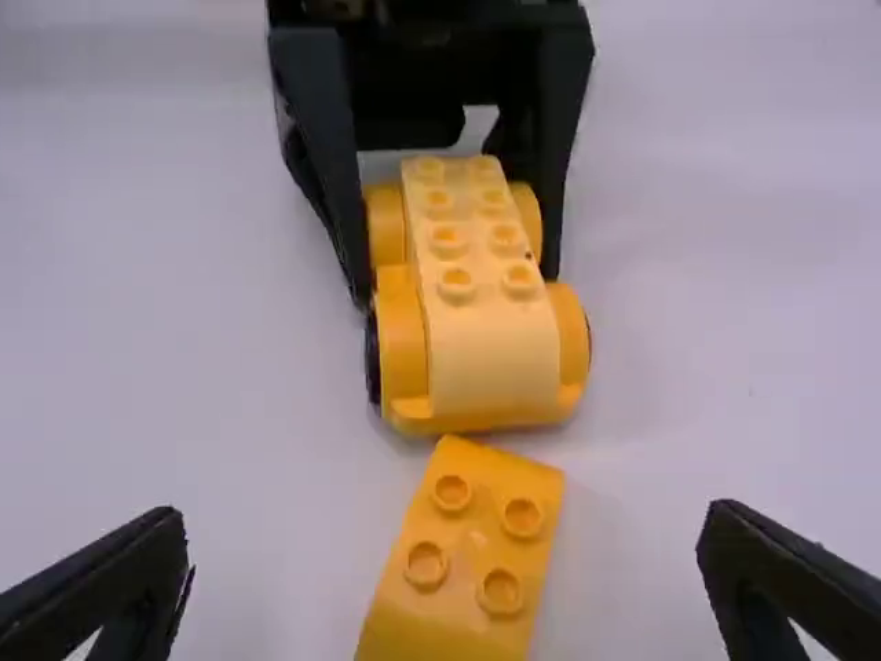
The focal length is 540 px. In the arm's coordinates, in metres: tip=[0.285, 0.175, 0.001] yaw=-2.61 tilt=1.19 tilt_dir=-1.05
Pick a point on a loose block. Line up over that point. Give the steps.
Loose block: pixel (463, 552)
Spot straight below the gripper: (442, 582)
Gap right in the picture: about 0.005 m
Gap up in the picture: about 0.006 m
Picture right, in the arm's axes = (cos(yaw), sin(yaw)) = (cos(-2.61), sin(-2.61)) = (-0.862, -0.507)
Picture up, in the arm's axes = (-sin(yaw), cos(yaw)) = (0.507, -0.862)
Move = gap right * picture right + gap up * picture up = 0.005 * (-0.862, -0.507) + 0.006 * (0.507, -0.862) = (-0.001, -0.008) m
Target = tip + move = (0.285, 0.175) + (-0.001, -0.008) = (0.284, 0.167) m
Distance to move = sqrt((-0.001)^2 + (-0.008)^2) = 0.008 m
Lined up to begin with (within 0.02 m)? 0.008 < 0.02, so yes
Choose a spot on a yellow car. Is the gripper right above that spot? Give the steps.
Yellow car: pixel (490, 384)
Spot straight below the gripper: (442, 582)
Gap right in the picture: about 0.012 m
Gap up in the picture: about 0.045 m
Picture right, in the arm's axes = (cos(yaw), sin(yaw)) = (cos(-2.61), sin(-2.61)) = (-0.862, -0.507)
Picture up, in the arm's axes = (-sin(yaw), cos(yaw)) = (0.507, -0.862)
Move = gap right * picture right + gap up * picture up = 0.012 * (-0.862, -0.507) + 0.045 * (0.507, -0.862) = (0.012, -0.045) m
Target = tip + move = (0.285, 0.175) + (0.012, -0.045) = (0.297, 0.130) m
Distance to move = sqrt(0.012^2 + (-0.045)^2) = 0.047 m
Lined up (within 0.02 m)? 0.047 >= 0.02, so no
